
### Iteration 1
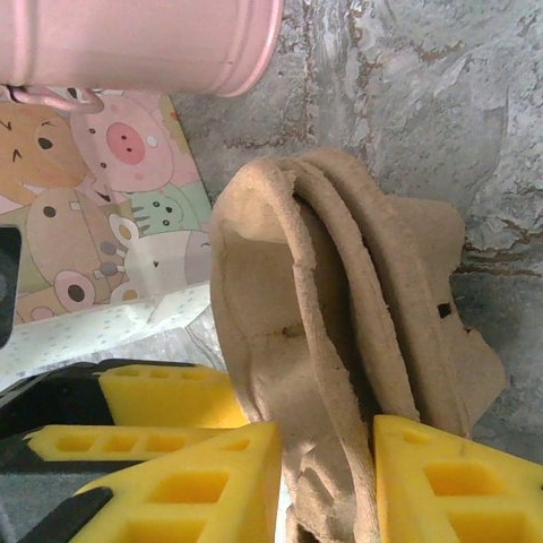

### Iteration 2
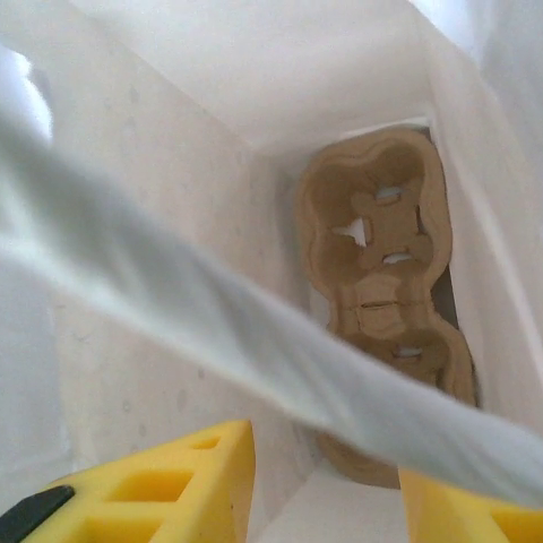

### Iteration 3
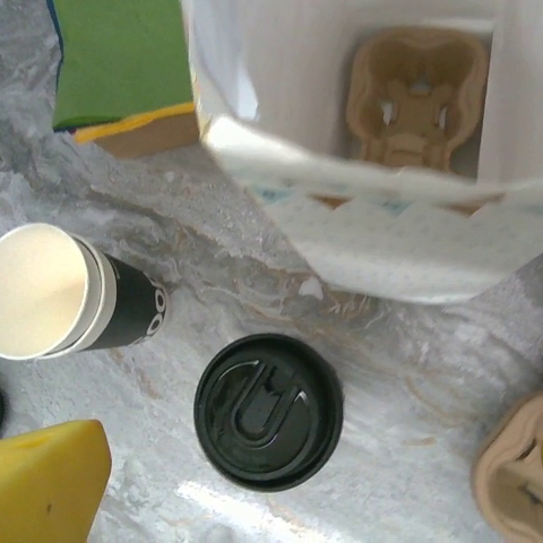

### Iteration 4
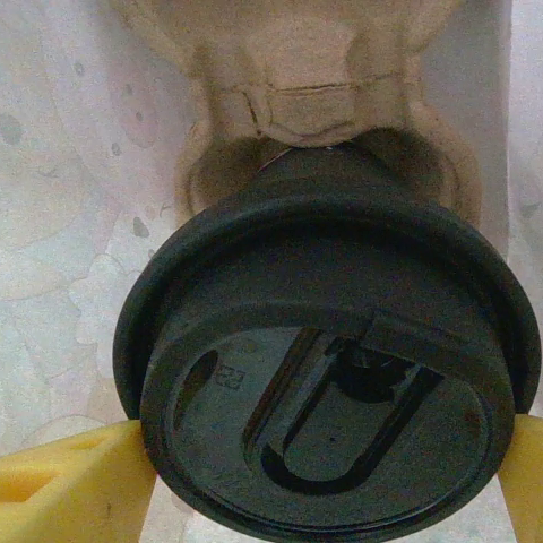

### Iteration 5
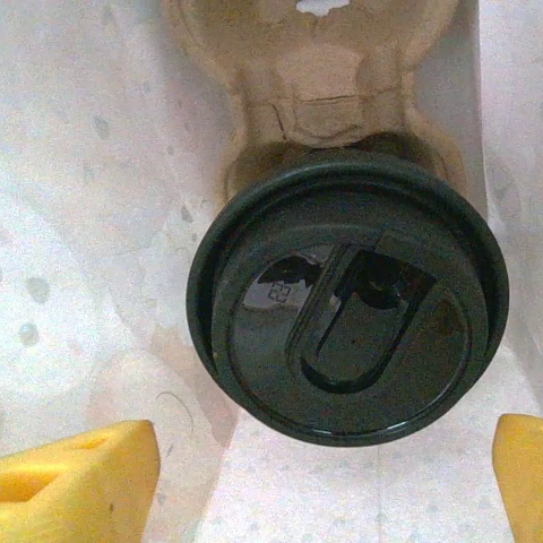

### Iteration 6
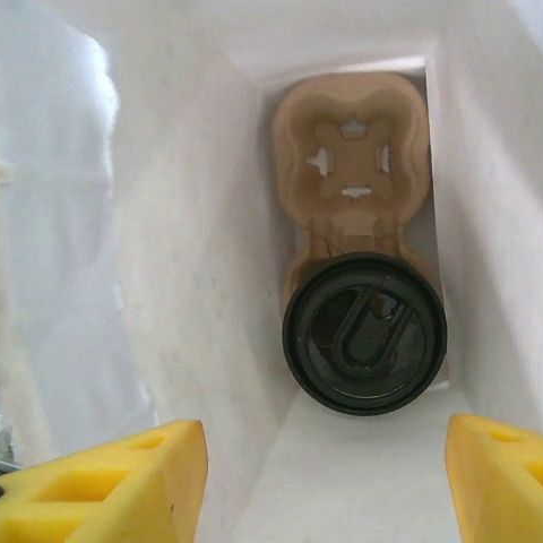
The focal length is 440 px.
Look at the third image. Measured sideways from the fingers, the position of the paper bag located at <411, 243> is 3.6 centimetres right.
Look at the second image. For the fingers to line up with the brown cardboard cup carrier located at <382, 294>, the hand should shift 3.8 centimetres right.
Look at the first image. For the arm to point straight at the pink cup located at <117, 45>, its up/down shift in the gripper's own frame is 7.9 centimetres up.
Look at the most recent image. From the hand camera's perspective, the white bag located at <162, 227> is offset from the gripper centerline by 1.4 centimetres up.
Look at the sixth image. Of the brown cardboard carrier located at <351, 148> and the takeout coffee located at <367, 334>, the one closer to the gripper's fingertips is the takeout coffee.
